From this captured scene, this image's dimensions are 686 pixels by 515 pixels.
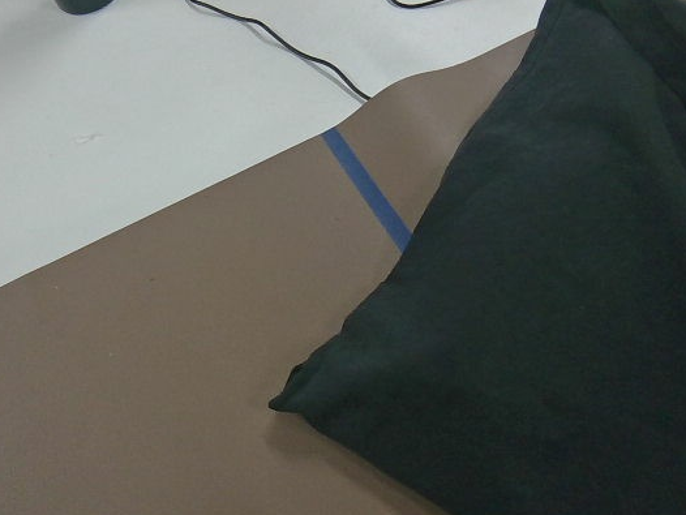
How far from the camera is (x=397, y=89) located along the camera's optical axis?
0.368m

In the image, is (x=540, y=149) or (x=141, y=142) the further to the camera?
(x=141, y=142)

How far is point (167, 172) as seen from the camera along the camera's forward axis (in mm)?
494

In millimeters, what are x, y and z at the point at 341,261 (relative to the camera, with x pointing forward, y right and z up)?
(322, -1, -2)

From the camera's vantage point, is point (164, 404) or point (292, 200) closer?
point (164, 404)

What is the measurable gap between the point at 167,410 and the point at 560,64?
28.3cm

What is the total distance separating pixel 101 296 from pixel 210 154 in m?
0.205

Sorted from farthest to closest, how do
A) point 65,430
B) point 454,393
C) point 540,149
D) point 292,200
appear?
point 292,200
point 540,149
point 65,430
point 454,393

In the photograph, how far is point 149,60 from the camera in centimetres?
56.7

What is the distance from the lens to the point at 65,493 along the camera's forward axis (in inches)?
10.91

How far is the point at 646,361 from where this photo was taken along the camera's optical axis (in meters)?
0.269

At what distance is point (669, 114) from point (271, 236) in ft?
0.732

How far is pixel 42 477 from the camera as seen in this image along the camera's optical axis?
28.2 centimetres

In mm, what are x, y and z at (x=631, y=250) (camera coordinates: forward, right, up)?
(295, 137, 3)

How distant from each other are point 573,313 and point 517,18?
35.4 centimetres

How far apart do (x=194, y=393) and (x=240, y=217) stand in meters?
0.101

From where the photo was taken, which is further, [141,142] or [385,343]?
[141,142]

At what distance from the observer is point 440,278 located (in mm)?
297

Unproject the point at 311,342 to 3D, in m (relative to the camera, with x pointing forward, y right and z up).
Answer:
(0.302, -0.016, -0.042)

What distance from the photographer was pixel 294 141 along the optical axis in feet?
1.631

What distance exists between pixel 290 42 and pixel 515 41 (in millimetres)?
242

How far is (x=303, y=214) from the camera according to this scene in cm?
33.7

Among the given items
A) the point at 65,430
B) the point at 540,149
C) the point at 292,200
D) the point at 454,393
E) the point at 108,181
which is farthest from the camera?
the point at 108,181
